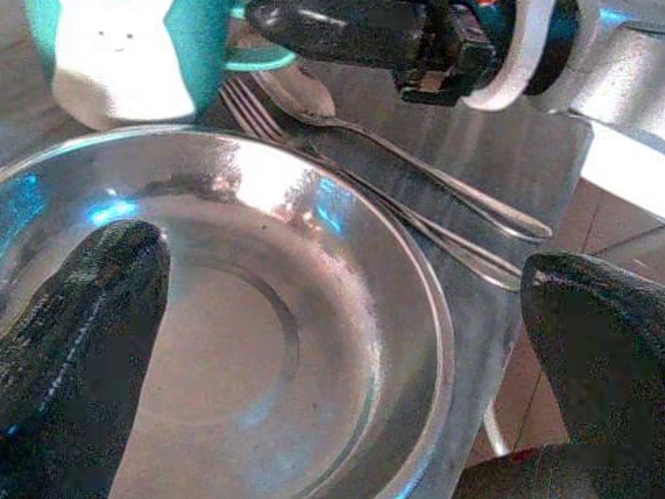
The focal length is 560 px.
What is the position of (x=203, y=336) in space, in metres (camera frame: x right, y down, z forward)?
(-0.044, 0.029, 0.187)

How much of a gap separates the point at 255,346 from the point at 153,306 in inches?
4.01

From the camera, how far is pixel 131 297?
3.14 inches

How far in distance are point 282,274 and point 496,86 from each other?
0.114m

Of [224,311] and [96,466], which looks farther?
[224,311]

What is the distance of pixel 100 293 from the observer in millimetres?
72

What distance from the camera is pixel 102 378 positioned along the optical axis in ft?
0.232

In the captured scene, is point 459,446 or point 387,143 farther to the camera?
point 387,143

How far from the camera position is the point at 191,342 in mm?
184

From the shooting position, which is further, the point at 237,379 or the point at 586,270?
the point at 237,379

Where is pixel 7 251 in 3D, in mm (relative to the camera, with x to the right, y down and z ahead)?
(-103, 1, 169)

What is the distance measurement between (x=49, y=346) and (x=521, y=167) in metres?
0.298

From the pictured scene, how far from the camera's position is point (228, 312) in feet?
0.641

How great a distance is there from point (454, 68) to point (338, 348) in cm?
11.0

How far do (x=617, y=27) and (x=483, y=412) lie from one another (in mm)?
157

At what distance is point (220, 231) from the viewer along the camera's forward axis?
0.695ft

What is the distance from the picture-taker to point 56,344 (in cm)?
6.3

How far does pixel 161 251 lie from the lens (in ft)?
0.311

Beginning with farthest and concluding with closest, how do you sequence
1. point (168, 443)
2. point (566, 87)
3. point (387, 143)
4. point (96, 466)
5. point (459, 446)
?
point (387, 143) → point (566, 87) → point (459, 446) → point (168, 443) → point (96, 466)

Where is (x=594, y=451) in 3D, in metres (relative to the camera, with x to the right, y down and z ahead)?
(0.037, 0.029, 0.081)

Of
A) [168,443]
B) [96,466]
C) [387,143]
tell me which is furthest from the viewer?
[387,143]

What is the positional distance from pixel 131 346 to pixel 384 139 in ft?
0.753

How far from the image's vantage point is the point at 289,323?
0.653 ft
